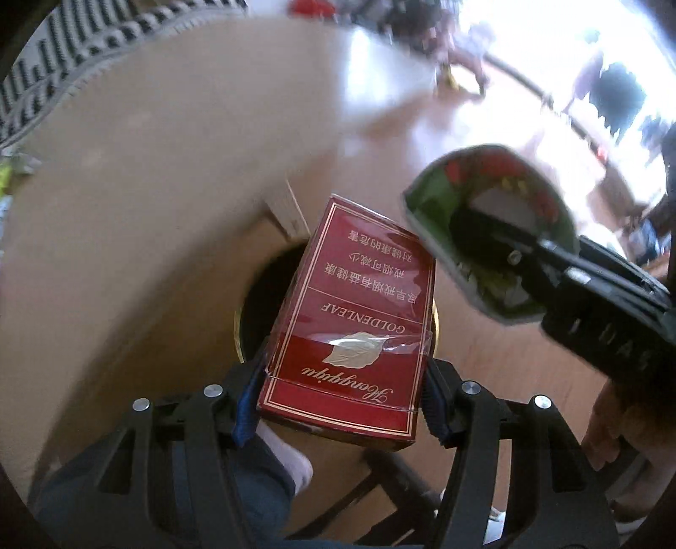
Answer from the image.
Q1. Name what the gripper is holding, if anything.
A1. A red cigarette box

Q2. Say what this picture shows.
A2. A gripper holds a red cigarette box above a dark round container with a gold-colored rim, next to a table.

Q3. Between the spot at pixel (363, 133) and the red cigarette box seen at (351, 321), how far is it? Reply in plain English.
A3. My estimate is 908 millimetres.

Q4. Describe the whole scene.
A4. A black gripper holds a red box with gold lettering and a leaf design over a dark, gold-rimmed round container on a reddish-brown floor. On the right, another black device holds a green and red package, with a person's hand near it. A pale tabletop with a striped cloth fills the upper left, and the background at the upper right is bright and blurry.

